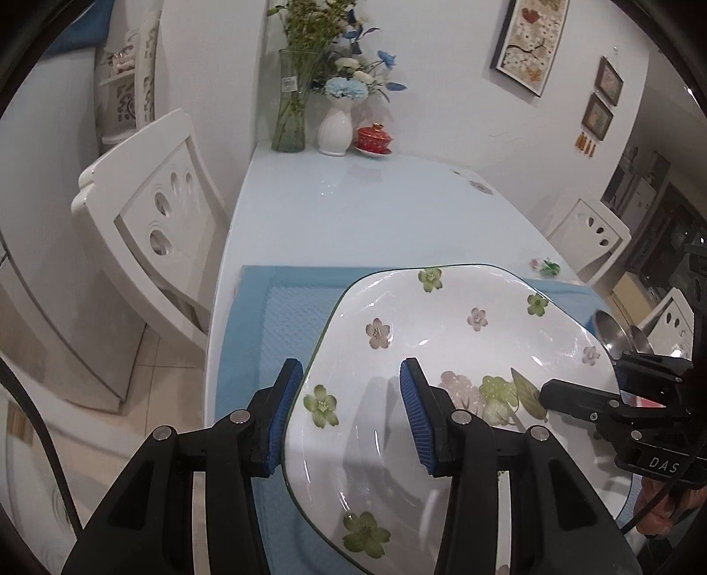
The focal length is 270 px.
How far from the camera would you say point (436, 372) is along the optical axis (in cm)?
14.2

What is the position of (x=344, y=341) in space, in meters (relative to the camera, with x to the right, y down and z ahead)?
(-0.003, 0.022, 0.125)

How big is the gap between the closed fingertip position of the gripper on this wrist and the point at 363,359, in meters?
0.007

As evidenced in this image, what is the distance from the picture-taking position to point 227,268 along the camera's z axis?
0.316 m

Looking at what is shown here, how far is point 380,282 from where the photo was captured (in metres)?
0.147

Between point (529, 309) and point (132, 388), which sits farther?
point (132, 388)

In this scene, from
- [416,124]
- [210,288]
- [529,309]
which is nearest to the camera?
[529,309]

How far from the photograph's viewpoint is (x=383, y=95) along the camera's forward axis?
2.119ft

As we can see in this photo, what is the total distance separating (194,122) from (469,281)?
0.635m

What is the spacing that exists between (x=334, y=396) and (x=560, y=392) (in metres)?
0.127

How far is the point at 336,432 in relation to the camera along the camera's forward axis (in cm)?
10.1

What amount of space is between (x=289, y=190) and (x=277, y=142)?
0.839 feet

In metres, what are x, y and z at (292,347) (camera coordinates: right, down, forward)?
(-0.056, 0.051, 0.250)

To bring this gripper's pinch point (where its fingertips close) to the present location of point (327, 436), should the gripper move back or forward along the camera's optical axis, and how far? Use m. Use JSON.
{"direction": "back", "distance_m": 0.035}

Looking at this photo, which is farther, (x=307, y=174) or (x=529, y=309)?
(x=307, y=174)

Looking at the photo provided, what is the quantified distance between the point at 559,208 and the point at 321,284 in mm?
1383

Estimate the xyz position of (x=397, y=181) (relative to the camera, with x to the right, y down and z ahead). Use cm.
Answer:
(11.4, -27.8, 61.9)

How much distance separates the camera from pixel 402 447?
0.111m

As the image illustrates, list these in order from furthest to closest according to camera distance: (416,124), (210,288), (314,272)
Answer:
1. (416,124)
2. (210,288)
3. (314,272)

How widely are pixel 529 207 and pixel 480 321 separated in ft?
4.237

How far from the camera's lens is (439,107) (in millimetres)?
697

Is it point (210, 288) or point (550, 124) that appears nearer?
point (210, 288)

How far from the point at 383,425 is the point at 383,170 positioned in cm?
66.8

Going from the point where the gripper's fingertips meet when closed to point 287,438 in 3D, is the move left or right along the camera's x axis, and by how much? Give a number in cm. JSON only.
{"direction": "left", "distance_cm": 2.2}

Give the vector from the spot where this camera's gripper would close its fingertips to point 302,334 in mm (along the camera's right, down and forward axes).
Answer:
(-48, 5, 132)

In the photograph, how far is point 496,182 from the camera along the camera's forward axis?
0.954 m

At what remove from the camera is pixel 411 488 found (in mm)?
97
